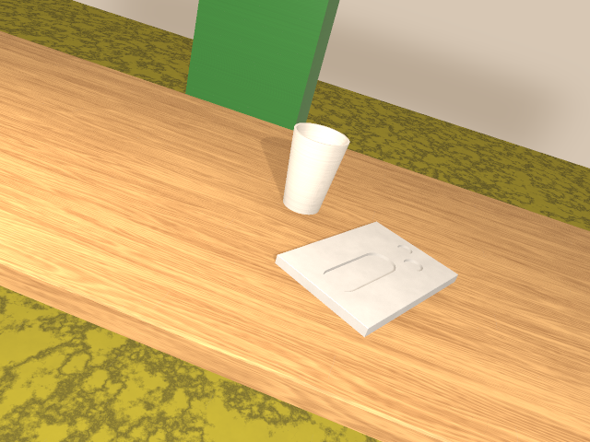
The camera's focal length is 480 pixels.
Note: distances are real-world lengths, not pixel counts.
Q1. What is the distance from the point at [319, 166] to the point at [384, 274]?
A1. 0.160 m

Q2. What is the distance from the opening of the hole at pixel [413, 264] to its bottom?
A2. 0.004 m

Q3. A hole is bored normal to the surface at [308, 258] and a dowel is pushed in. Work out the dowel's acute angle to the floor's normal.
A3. 0 deg

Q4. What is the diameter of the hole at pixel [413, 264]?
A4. 0.024 m

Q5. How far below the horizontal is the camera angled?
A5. 28 deg

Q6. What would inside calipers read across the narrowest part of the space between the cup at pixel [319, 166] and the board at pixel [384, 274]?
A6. 0.061 m

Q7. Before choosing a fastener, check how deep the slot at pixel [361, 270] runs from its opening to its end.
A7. 0.004 m

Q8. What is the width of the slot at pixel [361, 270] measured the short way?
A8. 0.040 m

